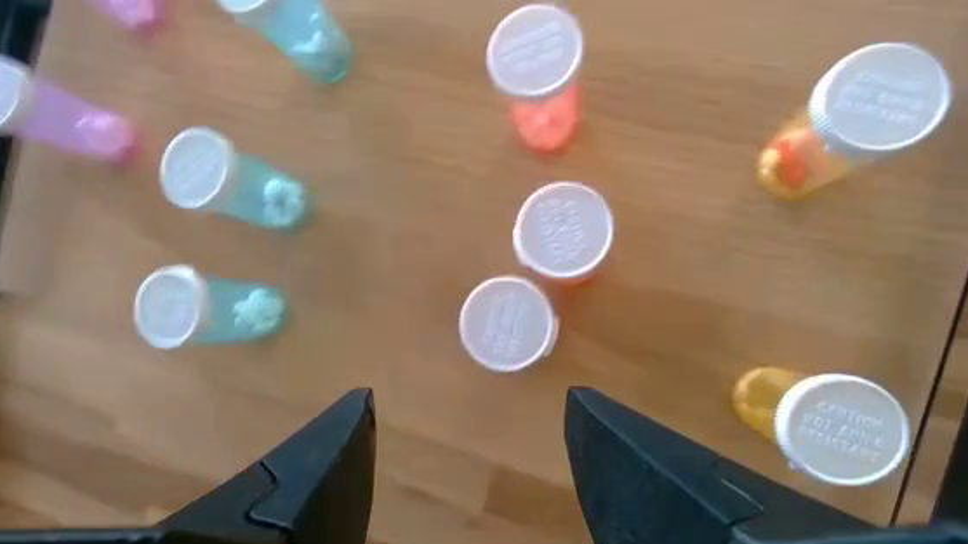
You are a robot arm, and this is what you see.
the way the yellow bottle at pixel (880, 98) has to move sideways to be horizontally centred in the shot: left.
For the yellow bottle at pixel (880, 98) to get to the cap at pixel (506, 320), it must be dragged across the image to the left.
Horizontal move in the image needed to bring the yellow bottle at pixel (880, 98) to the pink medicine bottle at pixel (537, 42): left.
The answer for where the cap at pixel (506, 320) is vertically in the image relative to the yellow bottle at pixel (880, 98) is down.
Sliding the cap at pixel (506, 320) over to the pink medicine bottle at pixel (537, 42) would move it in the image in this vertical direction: up.
